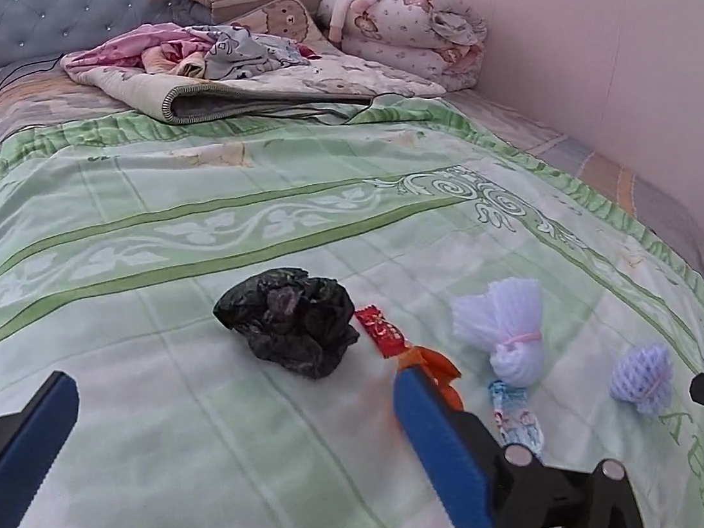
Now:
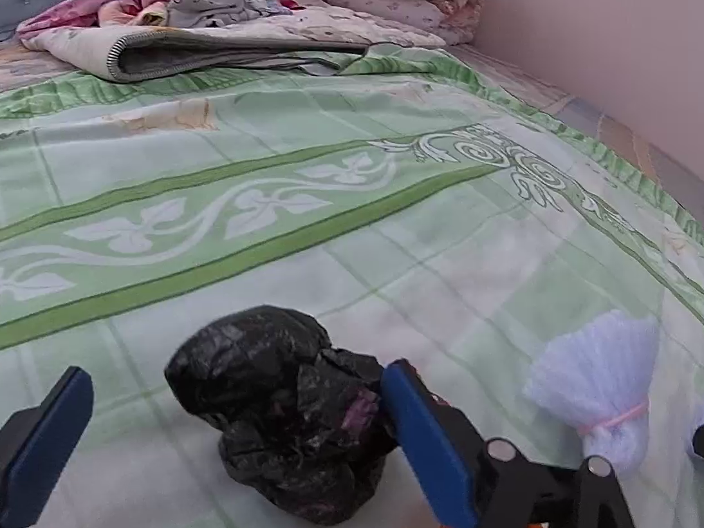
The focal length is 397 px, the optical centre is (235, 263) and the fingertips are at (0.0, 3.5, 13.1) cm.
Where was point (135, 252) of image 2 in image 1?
[204, 243]
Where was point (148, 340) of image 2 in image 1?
[219, 289]
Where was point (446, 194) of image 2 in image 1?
[416, 217]
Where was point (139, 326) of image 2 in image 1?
[213, 282]
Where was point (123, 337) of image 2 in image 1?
[205, 286]
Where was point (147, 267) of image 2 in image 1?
[214, 251]
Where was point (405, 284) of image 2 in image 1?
[377, 270]
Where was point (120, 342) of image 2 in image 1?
[204, 289]
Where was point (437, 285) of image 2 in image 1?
[400, 272]
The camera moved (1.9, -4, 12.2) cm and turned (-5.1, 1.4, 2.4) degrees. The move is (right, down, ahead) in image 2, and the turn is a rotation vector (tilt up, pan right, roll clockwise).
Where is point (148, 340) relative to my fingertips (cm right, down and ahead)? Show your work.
Match in image 1: (219, 289)
Lens distortion: small
Corrected for the turn = (219, 289) rotated by (5.1, -1.4, -2.4) degrees = (210, 254)
Shift in y = 254 - 340 = -86 px
Pixels from centre = 254 - 263 = -9 px
Depth = (focal length * move down - pixels from centre * move ahead) / shift = (397 * (-4) - (-9) * 12.2) / (-86) = (-1588 - (-109.8)) / (-86) = -1478.2 / (-86) = 17.2 cm
Right of the camera: about -3.9 cm
Down from the camera: about 3.5 cm
Offset = (right, down, depth) - fingertips = (-3.9, 3.5, 17.2) - (0.0, 3.5, 13.1) = (-3.9, 0.0, 4.1) cm
Between the fingers? no
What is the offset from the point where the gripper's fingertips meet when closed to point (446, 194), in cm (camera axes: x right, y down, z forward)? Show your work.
Match in image 1: (416, 217)
Lens distortion: too large to triangulate
Estimated depth: about 28.5 cm
Right of the camera: about 17.1 cm
Down from the camera: about -5.6 cm
Offset = (right, down, depth) - fingertips = (17.1, -5.6, 28.5) - (0.0, 3.5, 13.1) = (17.1, -9.1, 15.4) cm
Between the fingers? no
